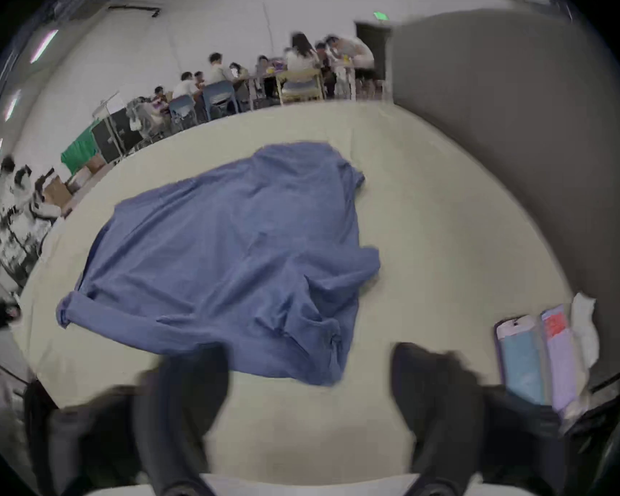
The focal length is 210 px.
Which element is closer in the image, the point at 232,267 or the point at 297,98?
the point at 232,267

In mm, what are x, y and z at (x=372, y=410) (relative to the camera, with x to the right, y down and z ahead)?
(60, 155, 151)

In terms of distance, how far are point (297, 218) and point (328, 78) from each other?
421.4cm

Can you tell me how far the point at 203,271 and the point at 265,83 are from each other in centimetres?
440.4

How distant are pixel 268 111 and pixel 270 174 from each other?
2.707 feet

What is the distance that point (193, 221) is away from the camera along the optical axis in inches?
13.72

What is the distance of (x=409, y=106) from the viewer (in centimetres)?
77.8

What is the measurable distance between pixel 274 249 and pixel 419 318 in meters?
0.208

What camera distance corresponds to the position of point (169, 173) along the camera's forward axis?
1.835 ft

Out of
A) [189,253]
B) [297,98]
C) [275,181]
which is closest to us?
[189,253]

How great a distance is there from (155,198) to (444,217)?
2.147ft

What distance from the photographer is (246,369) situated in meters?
0.185

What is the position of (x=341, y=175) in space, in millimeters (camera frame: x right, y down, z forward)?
(62, -143, 389)

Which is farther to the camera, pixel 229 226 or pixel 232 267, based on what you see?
pixel 229 226

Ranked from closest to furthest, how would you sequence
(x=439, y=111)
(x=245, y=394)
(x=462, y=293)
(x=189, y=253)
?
(x=245, y=394)
(x=462, y=293)
(x=189, y=253)
(x=439, y=111)

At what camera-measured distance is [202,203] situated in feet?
1.267

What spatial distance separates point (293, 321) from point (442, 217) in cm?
29.6

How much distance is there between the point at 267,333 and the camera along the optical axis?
21.0 centimetres

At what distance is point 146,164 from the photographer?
730 mm

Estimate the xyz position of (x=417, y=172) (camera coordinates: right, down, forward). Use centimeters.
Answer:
(24.1, -17.1, 40.5)

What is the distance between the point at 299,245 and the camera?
286mm

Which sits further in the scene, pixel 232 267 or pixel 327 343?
pixel 232 267

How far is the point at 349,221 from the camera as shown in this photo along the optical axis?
1.029ft
